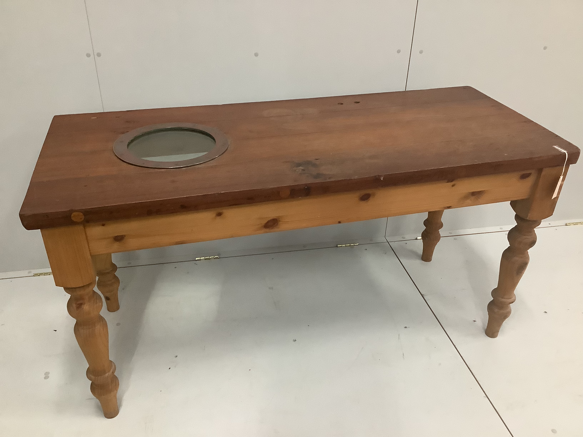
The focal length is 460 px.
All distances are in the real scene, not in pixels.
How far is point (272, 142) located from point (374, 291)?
771mm

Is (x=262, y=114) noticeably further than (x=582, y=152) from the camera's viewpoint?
No

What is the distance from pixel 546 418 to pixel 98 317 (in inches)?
48.3

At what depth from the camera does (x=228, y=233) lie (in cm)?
108

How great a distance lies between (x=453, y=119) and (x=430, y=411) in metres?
0.84

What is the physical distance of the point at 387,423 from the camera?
4.12ft

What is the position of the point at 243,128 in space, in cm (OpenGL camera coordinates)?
(-13, 25, -129)

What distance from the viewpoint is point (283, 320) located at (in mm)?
1580

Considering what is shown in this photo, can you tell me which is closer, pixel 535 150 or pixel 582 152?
pixel 535 150

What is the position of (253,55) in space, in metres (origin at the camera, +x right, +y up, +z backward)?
(-0.13, 0.54, -1.54)

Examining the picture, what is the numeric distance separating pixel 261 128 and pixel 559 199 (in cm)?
154

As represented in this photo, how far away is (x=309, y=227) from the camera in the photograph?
65.2 inches

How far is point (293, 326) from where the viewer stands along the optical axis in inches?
61.2

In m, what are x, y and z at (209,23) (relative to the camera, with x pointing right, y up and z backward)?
(-0.26, 0.62, -1.46)

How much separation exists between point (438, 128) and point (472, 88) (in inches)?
15.7

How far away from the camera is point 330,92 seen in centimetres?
166

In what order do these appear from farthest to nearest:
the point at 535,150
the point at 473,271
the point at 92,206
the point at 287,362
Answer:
the point at 473,271 → the point at 287,362 → the point at 535,150 → the point at 92,206

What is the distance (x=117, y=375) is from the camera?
1.38m

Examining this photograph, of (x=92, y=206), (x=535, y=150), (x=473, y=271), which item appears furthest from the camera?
(x=473, y=271)

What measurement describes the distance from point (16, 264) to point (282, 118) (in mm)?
1227

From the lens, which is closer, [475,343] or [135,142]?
[135,142]

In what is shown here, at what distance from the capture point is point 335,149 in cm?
117

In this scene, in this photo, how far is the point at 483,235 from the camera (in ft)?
6.68
